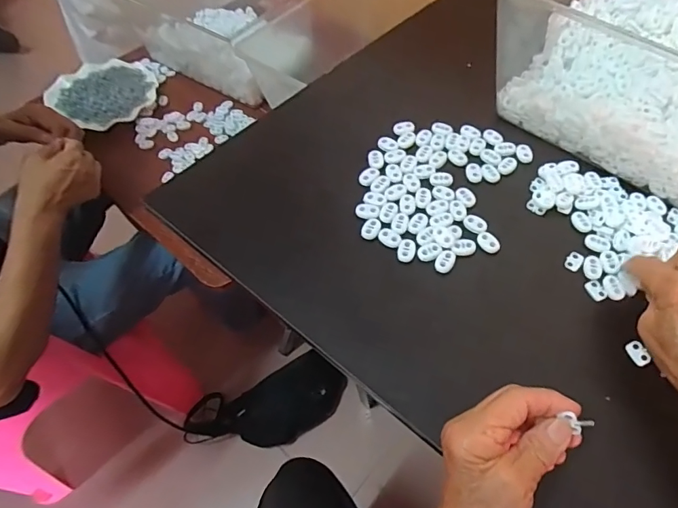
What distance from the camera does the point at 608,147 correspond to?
41.2 cm

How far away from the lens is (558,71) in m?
0.477

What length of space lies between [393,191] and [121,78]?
709 millimetres

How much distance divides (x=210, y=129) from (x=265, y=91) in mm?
125

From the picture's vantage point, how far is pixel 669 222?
0.382 m

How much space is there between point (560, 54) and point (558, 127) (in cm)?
10.8

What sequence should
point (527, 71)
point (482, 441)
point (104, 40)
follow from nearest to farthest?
point (482, 441)
point (527, 71)
point (104, 40)

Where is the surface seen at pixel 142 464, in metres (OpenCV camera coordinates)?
(-0.423, 0.470, 1.083)

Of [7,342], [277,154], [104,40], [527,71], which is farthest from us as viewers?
[104,40]

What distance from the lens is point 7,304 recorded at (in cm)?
65.1

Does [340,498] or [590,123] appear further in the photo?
[340,498]

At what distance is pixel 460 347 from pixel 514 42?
1.172ft

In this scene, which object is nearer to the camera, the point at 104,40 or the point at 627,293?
the point at 627,293

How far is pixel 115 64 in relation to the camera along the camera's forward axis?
96.1cm

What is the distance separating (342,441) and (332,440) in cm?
2.2

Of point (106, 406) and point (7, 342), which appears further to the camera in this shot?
point (106, 406)

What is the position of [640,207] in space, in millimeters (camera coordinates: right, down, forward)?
(282, -44, 390)

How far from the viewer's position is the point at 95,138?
0.819 metres

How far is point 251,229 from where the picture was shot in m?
0.570

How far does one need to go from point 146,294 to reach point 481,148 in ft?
2.068

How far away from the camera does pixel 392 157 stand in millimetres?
465

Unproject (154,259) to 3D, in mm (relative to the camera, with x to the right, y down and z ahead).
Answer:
(-300, 11, 827)

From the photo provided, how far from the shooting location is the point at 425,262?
0.395 m
